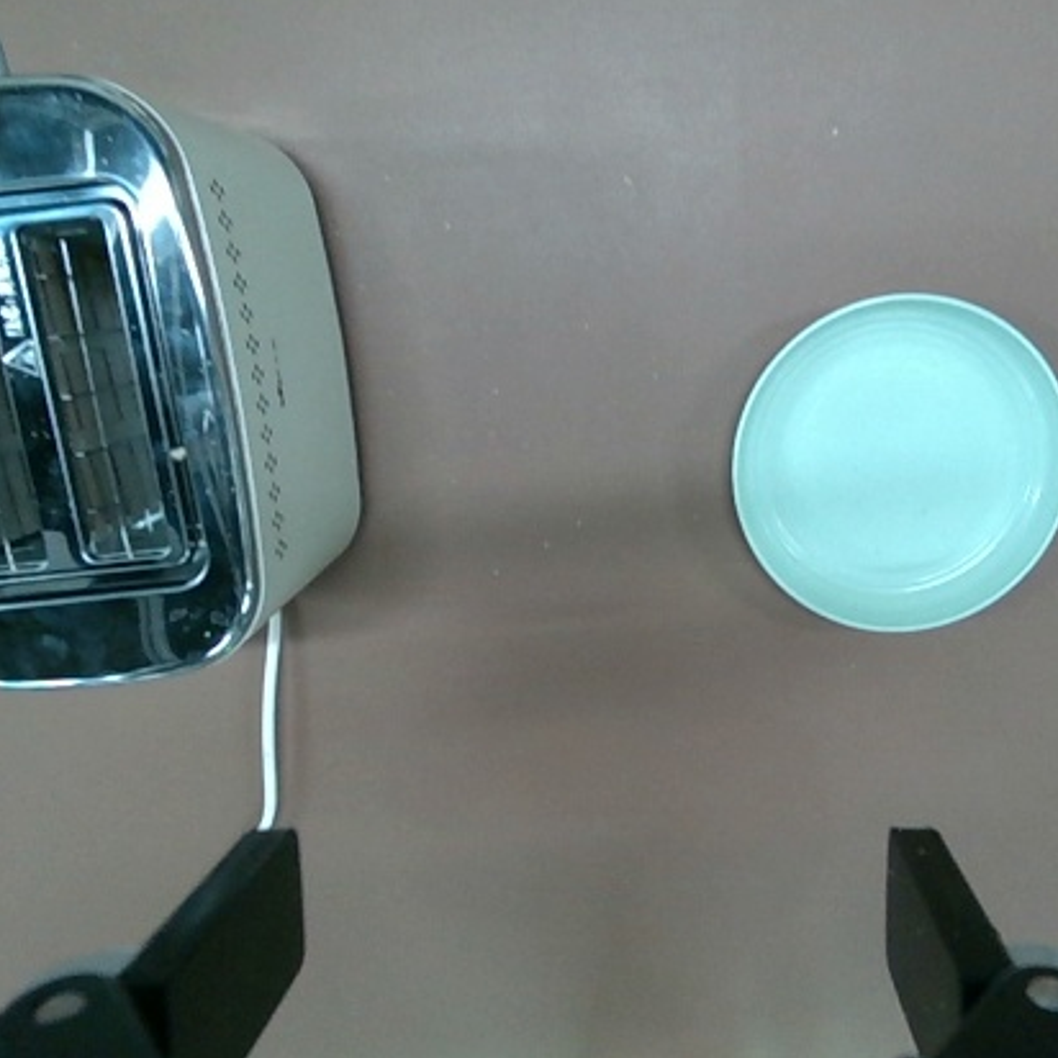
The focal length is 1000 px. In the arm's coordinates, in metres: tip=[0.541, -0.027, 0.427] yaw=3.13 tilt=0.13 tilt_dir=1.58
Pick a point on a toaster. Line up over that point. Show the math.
Toaster: pixel (91, 347)
Going straight down, the gripper lands at: (640, 419)
Error right in the picture ≈ -0.227 m
Error up in the picture ≈ 0.062 m
Picture right, in the arm's axes = (cos(yaw), sin(yaw)) = (cos(3.13), sin(3.13)) = (-1.000, 0.012)
Picture up, in the arm's axes = (-sin(yaw), cos(yaw)) = (-0.012, -1.000)
Move = error right × picture right + error up × picture up = -0.227 × (-1.000, 0.012) + 0.062 × (-0.012, -1.000) = (0.226, -0.065) m
New position = tip + move = (0.541, -0.027) + (0.226, -0.065) = (0.767, -0.092) m
Distance to move = √(0.226² + (-0.065)²) = 0.235 m
Lined up already (within 0.02 m)? 0.235 ≥ 0.02, so no
